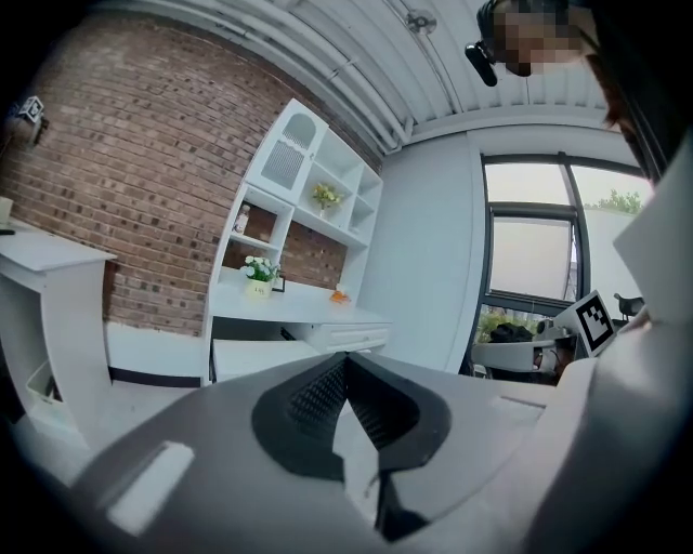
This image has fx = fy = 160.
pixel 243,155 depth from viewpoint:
82.6 centimeters
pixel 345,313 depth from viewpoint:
92.1 centimeters
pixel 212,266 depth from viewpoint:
82.7 centimeters
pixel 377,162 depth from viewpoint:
180.9 centimeters
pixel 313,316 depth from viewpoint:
63.7 centimeters
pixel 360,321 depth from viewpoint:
78.3 centimeters
